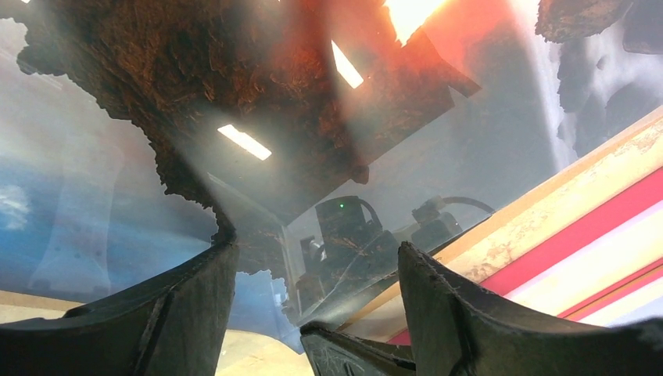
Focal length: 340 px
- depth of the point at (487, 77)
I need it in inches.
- The point at (487, 77) sits about 5.1 inches away.
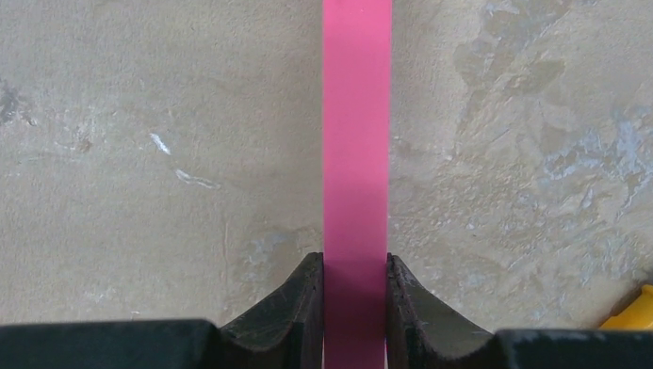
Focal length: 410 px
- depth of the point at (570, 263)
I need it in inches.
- The point at (570, 263) sits about 7.1 inches away.
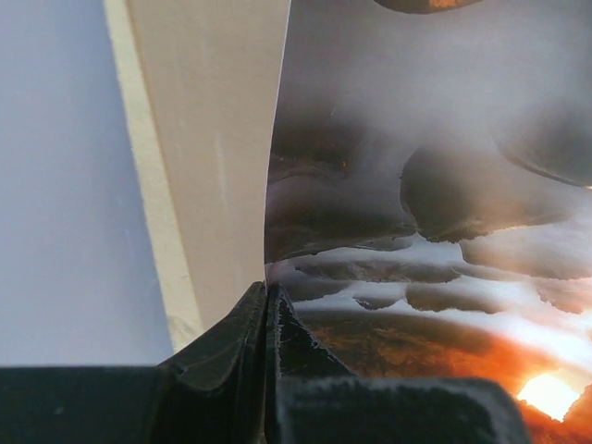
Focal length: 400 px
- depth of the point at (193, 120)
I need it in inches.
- The point at (193, 120) sits about 7.9 inches away.
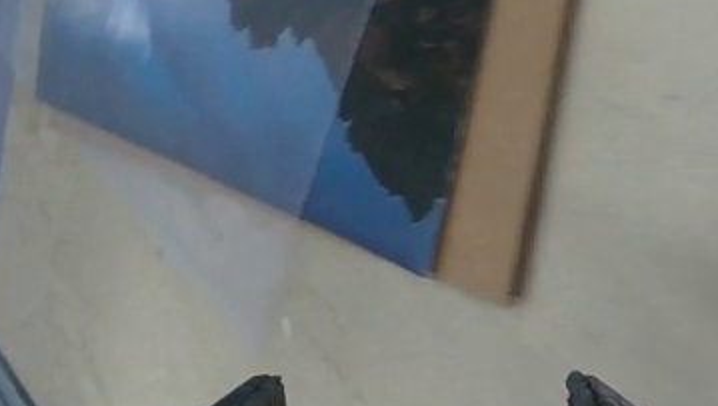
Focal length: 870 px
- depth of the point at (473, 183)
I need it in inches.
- The point at (473, 183) sits about 8.8 inches away.
